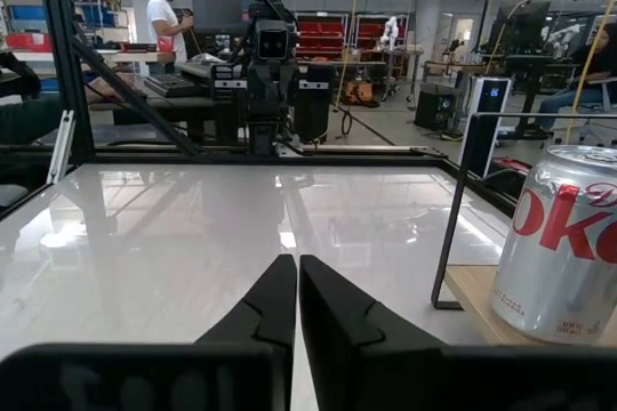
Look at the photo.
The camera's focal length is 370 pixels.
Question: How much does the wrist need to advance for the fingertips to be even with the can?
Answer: approximately 101 mm

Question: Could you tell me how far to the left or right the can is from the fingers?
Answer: right by 174 mm

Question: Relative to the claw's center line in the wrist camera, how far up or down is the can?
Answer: down by 69 mm

